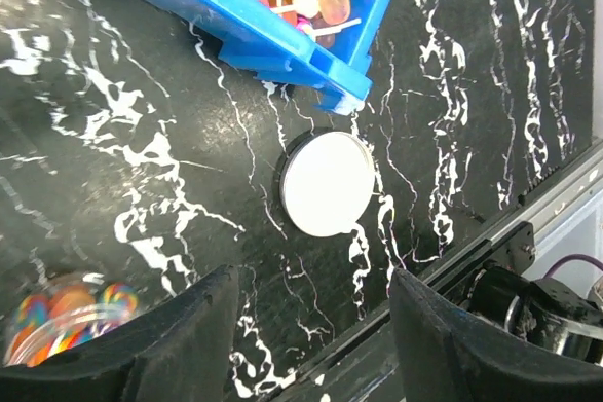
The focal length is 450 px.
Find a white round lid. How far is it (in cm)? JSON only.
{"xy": [327, 182], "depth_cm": 35.9}
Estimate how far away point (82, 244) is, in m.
0.28
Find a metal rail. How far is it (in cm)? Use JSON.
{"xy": [569, 186], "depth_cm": 58.7}
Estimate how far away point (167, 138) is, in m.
0.28
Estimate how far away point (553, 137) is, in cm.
52.6
